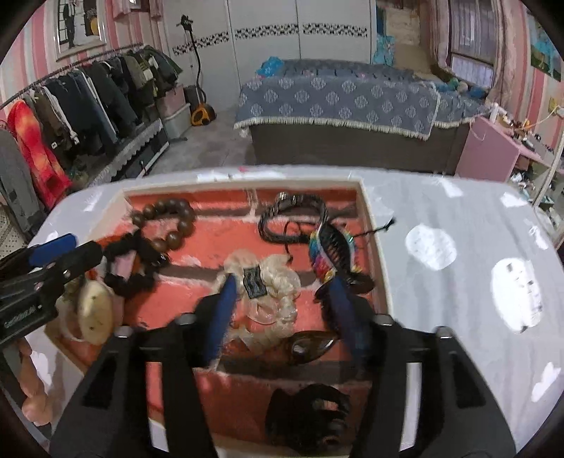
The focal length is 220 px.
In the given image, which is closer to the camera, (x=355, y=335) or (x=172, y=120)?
(x=355, y=335)

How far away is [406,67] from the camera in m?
2.159

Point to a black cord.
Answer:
(282, 218)

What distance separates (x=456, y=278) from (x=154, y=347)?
0.231 m

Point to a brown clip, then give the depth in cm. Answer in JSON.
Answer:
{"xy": [310, 346], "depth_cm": 13.2}

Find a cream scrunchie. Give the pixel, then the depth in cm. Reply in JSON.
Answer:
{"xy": [279, 271], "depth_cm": 16.1}

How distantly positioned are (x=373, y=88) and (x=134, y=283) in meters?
1.393

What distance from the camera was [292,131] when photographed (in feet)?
4.205

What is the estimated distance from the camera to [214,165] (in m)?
1.797

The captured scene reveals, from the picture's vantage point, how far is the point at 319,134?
1287 mm

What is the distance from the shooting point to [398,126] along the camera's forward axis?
3.821 feet

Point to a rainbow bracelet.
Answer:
[319, 257]

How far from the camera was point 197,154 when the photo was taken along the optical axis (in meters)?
2.011

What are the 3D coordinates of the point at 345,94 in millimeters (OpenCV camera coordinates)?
(373, -759, 1075)

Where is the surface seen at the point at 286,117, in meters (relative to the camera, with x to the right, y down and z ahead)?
(0.027, -0.642, 1.203)

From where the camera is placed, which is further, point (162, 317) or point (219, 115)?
point (219, 115)

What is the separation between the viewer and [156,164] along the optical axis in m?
1.991

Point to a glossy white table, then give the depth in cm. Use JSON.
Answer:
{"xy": [458, 247], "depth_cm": 17.4}

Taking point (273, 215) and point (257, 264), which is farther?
point (273, 215)

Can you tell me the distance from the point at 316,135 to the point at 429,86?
59.65 inches

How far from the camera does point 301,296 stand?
0.557 feet

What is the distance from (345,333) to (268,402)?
0.087 m
